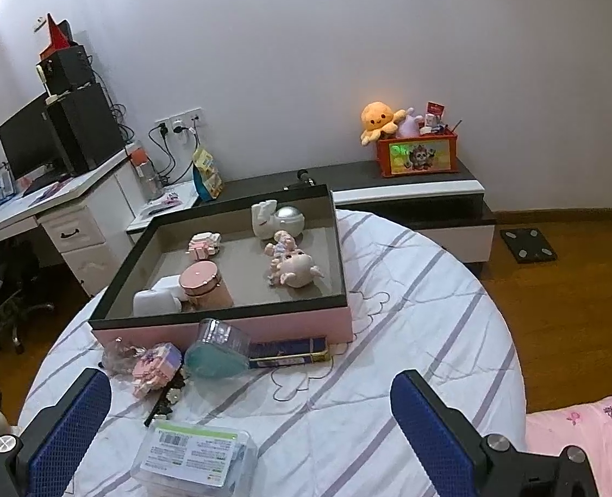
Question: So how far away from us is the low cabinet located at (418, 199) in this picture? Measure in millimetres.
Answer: 1164 mm

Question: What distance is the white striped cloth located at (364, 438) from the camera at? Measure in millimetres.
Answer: 220 mm

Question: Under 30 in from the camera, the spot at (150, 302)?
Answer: Yep

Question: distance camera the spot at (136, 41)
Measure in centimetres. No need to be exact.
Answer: 116 cm

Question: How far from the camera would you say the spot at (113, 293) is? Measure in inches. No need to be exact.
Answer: 14 in

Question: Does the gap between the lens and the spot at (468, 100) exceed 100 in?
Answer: Nope

